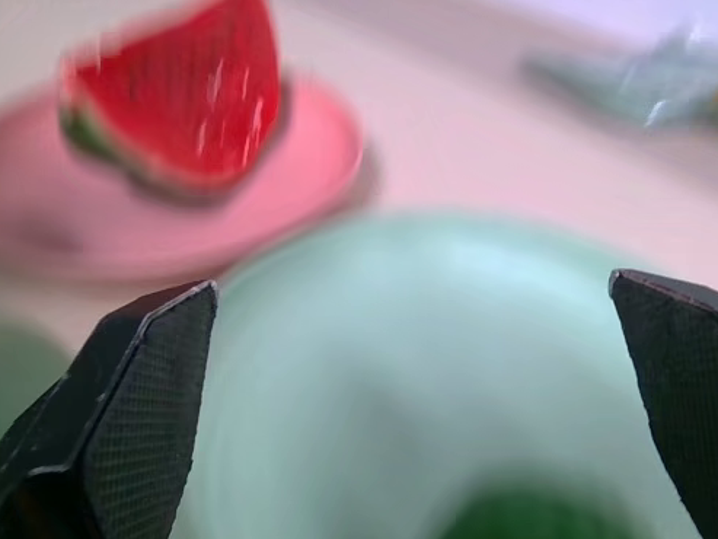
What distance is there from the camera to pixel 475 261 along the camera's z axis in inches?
9.75

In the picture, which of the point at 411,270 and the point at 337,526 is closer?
the point at 337,526

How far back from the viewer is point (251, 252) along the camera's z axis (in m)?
0.246

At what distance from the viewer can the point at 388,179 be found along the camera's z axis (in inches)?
12.17

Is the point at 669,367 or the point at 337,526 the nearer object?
the point at 669,367

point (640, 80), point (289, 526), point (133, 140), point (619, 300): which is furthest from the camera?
point (640, 80)

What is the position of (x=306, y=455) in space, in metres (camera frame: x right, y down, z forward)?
(-0.016, 0.057, 0.176)

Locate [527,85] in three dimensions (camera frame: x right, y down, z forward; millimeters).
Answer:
(127, -139, 431)

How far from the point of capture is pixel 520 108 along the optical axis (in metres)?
0.395

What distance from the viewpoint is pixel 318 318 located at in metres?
0.219

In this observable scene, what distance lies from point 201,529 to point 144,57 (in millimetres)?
195

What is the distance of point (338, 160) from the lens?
0.995 ft

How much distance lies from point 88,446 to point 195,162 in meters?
0.225

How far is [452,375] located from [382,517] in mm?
59

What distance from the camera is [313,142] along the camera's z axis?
1.063ft

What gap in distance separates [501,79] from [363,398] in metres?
0.325

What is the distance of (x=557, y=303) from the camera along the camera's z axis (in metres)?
0.233

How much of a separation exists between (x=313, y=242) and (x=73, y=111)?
4.05 inches

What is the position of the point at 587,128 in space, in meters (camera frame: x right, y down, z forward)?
(0.150, -0.092, 0.375)

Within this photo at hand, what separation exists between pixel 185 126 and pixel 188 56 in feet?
0.120

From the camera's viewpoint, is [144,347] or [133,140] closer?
[144,347]

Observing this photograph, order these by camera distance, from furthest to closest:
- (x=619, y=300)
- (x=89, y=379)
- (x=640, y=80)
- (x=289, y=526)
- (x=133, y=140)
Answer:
1. (x=640, y=80)
2. (x=133, y=140)
3. (x=289, y=526)
4. (x=619, y=300)
5. (x=89, y=379)

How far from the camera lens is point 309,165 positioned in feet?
1.004
